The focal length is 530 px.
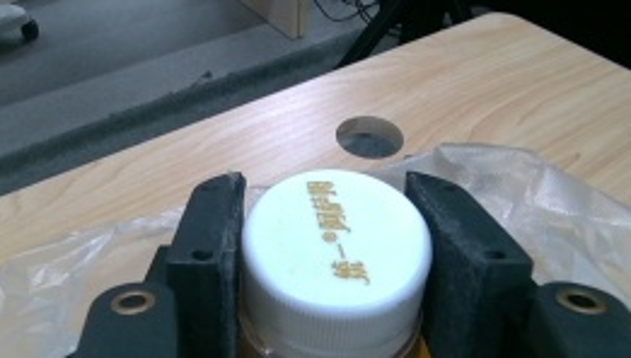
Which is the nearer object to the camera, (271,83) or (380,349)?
(380,349)

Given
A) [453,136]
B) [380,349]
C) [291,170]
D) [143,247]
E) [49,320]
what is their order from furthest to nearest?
[453,136]
[291,170]
[143,247]
[49,320]
[380,349]

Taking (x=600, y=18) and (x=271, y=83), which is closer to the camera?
(x=600, y=18)

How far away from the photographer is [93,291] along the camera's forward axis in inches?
7.98

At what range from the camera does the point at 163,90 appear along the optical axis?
1.436 meters

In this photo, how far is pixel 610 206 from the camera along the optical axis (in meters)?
0.245

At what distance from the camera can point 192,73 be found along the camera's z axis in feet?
4.924

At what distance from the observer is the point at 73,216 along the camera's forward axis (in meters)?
0.320

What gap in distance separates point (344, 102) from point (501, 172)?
0.197 m

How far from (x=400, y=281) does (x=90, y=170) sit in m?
0.320

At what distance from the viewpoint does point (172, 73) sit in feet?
4.909

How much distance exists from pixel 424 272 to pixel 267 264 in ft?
0.078

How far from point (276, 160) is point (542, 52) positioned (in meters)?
0.284

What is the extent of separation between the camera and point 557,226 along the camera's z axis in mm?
251

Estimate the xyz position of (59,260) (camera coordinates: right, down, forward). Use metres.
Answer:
(-0.101, 0.032, 0.198)

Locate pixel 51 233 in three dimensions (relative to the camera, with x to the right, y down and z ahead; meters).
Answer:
(-0.163, 0.034, 0.308)

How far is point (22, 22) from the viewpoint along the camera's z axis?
1.561 meters

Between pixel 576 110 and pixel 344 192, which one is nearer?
pixel 344 192

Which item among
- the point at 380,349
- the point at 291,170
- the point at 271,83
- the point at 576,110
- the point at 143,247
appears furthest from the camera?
the point at 271,83

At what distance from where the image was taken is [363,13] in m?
1.762

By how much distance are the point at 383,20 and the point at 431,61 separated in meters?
0.985

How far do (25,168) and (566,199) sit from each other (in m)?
1.242

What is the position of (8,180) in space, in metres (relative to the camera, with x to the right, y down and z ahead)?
(-0.717, 0.003, 1.156)
